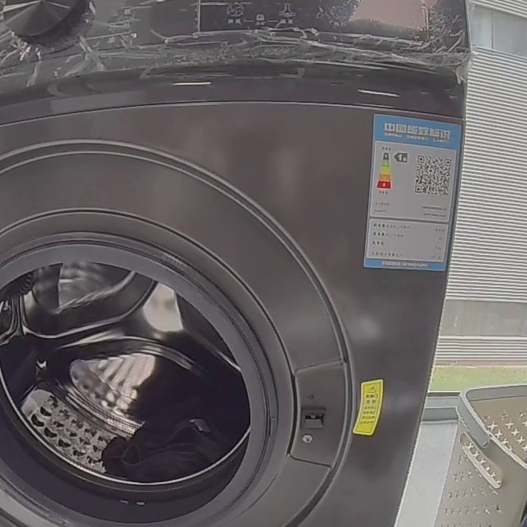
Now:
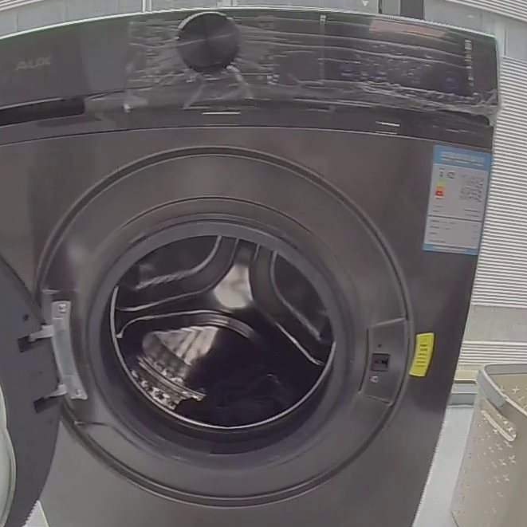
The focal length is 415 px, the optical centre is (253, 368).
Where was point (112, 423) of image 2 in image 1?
[5, 485]
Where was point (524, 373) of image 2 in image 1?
[505, 397]
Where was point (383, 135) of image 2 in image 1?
[298, 107]
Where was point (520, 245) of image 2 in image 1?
[508, 244]
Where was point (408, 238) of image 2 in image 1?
[343, 254]
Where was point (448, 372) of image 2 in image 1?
[407, 427]
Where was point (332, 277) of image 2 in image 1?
[239, 309]
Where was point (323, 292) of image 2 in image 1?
[227, 331]
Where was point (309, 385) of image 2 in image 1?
[236, 437]
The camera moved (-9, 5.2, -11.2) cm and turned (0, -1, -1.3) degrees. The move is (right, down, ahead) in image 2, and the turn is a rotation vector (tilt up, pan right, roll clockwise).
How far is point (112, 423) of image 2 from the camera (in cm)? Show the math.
In image 1: (5, 485)
Lens distortion: too large to triangulate
Depth by eye ≈ 53.2 cm
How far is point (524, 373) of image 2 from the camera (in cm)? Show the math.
In image 1: (505, 397)
Lens distortion: too large to triangulate
Depth by eye ≈ 76.8 cm
